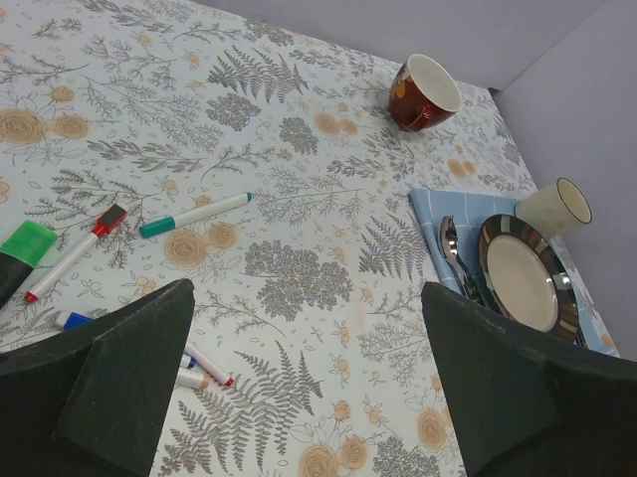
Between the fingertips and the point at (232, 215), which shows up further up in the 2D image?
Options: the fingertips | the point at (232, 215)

the point at (232, 215)

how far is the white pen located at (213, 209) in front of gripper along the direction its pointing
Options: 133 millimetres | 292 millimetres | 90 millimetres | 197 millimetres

197 millimetres

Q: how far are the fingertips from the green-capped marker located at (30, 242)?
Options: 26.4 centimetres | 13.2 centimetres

26.4 centimetres

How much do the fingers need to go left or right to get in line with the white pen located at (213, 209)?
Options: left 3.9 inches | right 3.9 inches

left 3.9 inches

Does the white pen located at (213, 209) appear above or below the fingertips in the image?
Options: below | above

above

